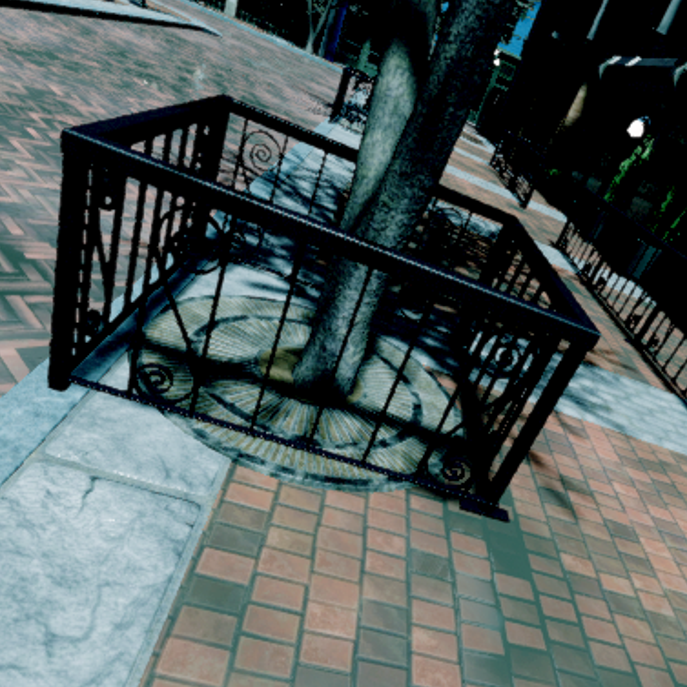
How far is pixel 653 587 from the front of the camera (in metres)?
2.60

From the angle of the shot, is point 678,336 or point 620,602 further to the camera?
point 678,336

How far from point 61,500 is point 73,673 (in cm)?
67

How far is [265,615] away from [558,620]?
1246 mm

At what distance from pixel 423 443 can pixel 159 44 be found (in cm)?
1429

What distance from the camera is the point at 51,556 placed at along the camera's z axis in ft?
6.15

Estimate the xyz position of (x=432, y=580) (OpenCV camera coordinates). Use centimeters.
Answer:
(37, 97, 224)

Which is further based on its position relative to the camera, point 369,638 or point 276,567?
point 276,567

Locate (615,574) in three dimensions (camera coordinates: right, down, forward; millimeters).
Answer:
(1347, 1147, 2616)

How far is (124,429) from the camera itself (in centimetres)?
251

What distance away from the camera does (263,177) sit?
6.91 metres

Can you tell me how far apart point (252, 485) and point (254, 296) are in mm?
1870

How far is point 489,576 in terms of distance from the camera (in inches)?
92.4

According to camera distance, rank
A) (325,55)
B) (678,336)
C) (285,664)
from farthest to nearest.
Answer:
(325,55) > (678,336) > (285,664)

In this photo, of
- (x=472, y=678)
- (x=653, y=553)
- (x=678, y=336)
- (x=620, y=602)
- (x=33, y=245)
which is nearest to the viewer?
(x=472, y=678)

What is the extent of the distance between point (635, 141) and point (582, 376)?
11.2 m

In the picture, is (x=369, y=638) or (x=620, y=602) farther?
(x=620, y=602)

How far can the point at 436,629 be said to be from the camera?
6.67ft

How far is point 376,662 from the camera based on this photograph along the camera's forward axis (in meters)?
1.85

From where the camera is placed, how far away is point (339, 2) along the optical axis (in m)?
33.1

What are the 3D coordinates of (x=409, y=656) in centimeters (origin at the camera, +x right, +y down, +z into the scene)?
(23, 110, 190)

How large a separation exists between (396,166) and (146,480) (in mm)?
1616

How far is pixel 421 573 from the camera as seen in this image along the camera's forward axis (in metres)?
2.27
